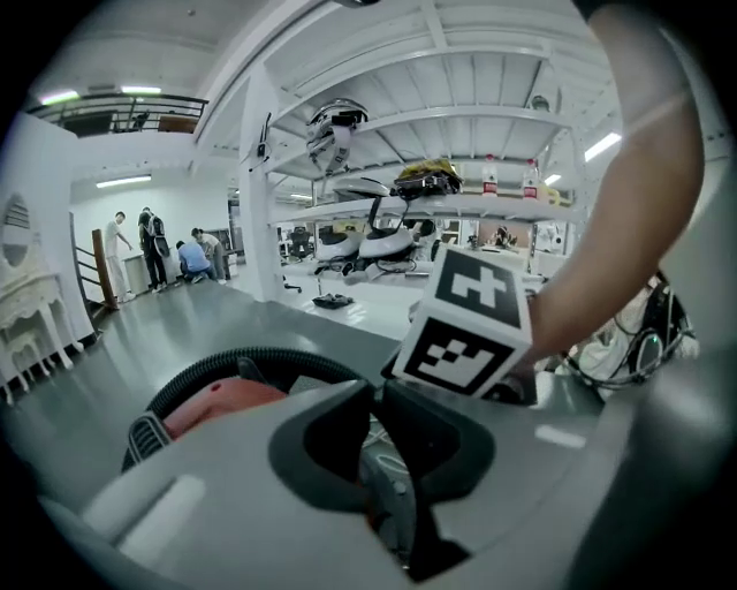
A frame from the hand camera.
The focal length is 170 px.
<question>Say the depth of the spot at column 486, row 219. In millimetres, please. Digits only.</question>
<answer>1024</answer>
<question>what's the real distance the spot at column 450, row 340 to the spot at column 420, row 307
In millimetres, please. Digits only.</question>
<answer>25</answer>
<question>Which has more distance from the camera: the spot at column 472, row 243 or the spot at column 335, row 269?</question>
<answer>spot at column 472, row 243</answer>
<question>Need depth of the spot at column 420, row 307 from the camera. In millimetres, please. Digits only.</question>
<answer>85</answer>
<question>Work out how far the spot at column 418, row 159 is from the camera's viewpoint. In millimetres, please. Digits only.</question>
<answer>1114</answer>
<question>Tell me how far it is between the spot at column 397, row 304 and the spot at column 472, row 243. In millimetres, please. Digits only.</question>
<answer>869</answer>
